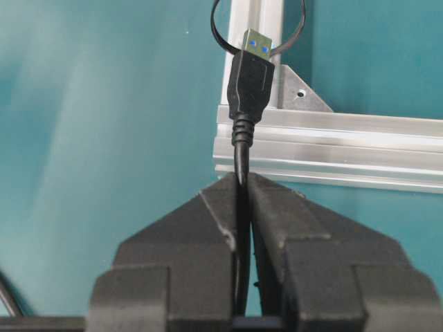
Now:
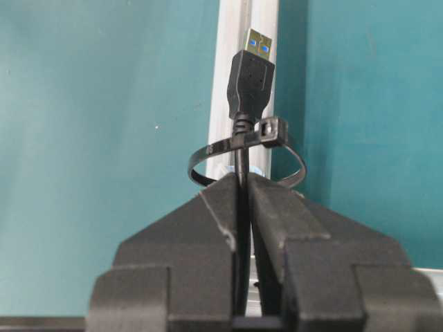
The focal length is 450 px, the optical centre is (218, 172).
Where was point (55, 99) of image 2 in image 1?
[104, 14]
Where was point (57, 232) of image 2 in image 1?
[104, 110]
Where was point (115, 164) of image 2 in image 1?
[153, 60]
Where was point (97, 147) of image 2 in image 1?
[138, 48]
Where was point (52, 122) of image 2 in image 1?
[102, 30]
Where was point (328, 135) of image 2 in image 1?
[333, 36]
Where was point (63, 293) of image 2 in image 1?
[108, 156]
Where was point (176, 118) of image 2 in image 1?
[204, 25]
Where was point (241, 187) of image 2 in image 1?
on the gripper
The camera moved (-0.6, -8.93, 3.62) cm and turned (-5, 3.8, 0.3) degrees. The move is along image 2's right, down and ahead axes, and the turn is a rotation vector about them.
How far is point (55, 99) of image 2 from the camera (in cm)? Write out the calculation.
In image 1: (104, 14)
Lens distortion: small
Corrected for the turn = (104, 14) rotated by (5, -3.8, -0.3) degrees = (66, -35)
Disparity in y = -35 - 99 = -134 px
Pixels from centre = -35 - 172 = -207 px
Depth = (focal length * move down - pixels from centre * move ahead) / disparity = (450 * (-8.93) - (-207) * 3.62) / (-134) = (-4018.5 - (-749.34)) / (-134) = -3269.16 / (-134) = 24.4 cm
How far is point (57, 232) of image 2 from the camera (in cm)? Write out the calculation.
In image 1: (104, 110)
Lens distortion: small
Corrected for the turn = (104, 110) rotated by (5, -3.8, -0.3) degrees = (69, 68)
Disparity in y = 68 - 232 = -164 px
Pixels from centre = 68 - 172 = -104 px
Depth = (focal length * move down - pixels from centre * move ahead) / disparity = (450 * (-8.93) - (-104) * 3.62) / (-164) = (-4018.5 - (-376.48)) / (-164) = -3642.02 / (-164) = 22.2 cm
